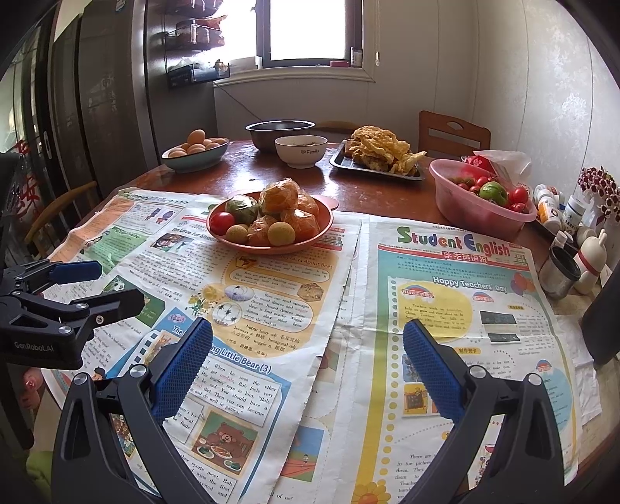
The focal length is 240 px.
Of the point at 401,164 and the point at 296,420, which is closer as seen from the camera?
the point at 296,420

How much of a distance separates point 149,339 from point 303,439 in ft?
0.506

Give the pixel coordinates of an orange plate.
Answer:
[323, 229]

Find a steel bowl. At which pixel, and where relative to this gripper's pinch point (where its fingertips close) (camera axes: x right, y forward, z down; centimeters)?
(279, 133), offset (-6.7, 38.0, -32.5)

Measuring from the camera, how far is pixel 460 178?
366 mm

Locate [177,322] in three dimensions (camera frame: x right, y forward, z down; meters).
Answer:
(-0.118, 0.188, 0.061)

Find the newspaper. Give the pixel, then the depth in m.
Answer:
(445, 310), 0.199 m

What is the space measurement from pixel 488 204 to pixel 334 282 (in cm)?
22.3

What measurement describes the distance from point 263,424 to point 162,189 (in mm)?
477

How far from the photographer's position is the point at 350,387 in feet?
0.493

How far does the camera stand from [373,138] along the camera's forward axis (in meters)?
0.448

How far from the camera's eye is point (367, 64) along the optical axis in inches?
35.51

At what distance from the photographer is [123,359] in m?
0.150

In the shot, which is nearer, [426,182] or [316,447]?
[316,447]

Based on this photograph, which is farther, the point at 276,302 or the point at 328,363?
the point at 276,302

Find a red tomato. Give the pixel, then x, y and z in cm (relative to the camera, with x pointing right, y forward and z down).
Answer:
(221, 221), at (-9.5, 25.2, -3.8)

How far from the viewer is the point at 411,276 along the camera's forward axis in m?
0.236

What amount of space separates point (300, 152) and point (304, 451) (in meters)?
0.457

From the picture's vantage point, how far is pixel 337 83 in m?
1.003

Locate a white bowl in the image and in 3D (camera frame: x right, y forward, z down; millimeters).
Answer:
[300,151], at (-13, 432, -202)

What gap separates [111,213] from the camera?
13.94 inches

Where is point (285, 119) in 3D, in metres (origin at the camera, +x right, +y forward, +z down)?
(-0.121, 1.161, -0.757)
